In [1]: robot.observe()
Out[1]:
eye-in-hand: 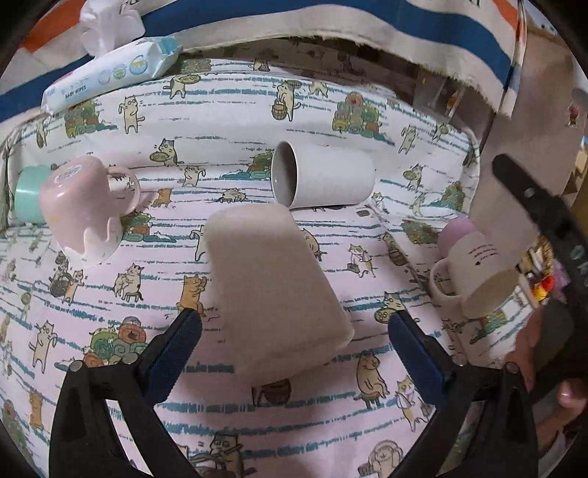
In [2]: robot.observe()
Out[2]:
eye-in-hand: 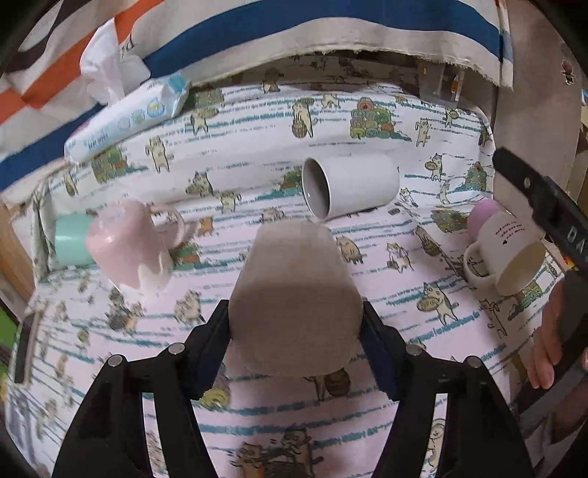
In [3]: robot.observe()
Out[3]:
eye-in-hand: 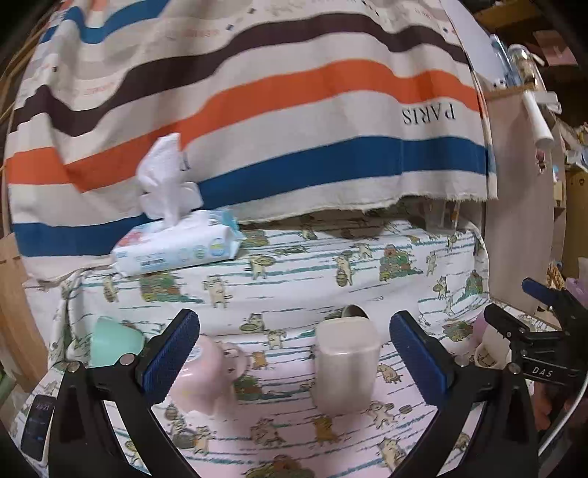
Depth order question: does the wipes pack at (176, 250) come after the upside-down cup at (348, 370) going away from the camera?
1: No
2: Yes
2
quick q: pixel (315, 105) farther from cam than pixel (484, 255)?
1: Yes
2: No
2
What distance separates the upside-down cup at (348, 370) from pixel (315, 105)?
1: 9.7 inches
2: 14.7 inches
2
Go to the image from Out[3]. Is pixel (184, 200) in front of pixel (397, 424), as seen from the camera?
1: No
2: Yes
1
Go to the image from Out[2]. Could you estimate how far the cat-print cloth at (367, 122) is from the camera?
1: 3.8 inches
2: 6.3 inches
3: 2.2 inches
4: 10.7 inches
4
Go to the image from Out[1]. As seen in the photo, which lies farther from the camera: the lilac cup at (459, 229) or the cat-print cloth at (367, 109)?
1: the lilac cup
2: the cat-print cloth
2
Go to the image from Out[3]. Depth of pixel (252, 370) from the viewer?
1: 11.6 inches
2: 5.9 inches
1
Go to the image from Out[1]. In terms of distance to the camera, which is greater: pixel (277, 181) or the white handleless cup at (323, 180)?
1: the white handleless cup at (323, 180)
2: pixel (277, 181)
2
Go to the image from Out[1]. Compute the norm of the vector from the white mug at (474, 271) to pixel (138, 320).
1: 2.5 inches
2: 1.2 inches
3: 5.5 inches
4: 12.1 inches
4
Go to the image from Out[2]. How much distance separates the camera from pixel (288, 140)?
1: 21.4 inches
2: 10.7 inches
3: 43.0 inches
2
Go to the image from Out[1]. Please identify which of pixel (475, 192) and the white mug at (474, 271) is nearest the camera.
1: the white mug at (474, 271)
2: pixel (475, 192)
1
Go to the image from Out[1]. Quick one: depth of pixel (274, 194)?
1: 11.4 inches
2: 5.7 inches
1
